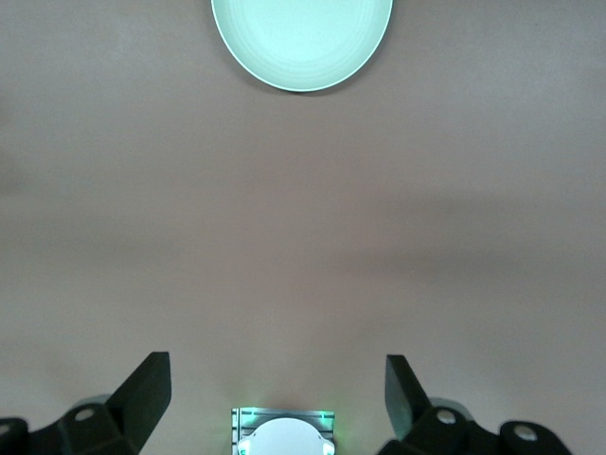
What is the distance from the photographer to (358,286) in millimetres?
609

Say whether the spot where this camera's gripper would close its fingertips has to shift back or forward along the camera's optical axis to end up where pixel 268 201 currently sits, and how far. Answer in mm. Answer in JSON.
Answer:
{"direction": "forward", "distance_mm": 396}

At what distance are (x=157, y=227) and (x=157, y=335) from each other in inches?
7.84

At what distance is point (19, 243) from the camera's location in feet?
1.899

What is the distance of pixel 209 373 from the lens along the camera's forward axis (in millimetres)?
665

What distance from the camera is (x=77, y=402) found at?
26.94 inches

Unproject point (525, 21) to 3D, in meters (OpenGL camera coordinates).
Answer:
(0.291, 0.275, -0.481)

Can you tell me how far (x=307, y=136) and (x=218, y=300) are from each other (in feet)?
1.006

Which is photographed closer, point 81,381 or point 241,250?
point 241,250

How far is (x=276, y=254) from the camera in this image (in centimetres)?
58.9

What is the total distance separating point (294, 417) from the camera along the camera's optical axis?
69.5 cm

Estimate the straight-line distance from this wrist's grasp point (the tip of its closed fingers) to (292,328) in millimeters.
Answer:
484

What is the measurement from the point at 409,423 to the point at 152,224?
53.4cm

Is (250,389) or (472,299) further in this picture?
(250,389)

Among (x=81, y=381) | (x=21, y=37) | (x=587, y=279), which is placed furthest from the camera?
(x=81, y=381)

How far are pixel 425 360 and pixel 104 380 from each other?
0.588 m

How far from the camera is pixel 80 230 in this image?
573 mm

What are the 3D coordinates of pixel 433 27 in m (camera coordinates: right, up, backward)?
(0.170, 0.268, -0.483)

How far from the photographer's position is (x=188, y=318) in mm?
626

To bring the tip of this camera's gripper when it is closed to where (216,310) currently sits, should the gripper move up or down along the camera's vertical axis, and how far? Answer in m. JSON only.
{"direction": "down", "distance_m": 0.078}

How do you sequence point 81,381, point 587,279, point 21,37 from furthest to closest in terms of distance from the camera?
point 81,381 > point 587,279 > point 21,37

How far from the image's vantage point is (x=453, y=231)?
578 mm

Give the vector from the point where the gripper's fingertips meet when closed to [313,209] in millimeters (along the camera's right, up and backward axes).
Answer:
(24, 89, -401)

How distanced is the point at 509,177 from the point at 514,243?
4.31 inches

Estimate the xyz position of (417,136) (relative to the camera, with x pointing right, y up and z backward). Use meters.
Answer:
(0.162, 0.133, -0.530)

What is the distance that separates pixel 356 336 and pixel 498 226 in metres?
0.296

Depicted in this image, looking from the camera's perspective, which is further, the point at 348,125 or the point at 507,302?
the point at 507,302
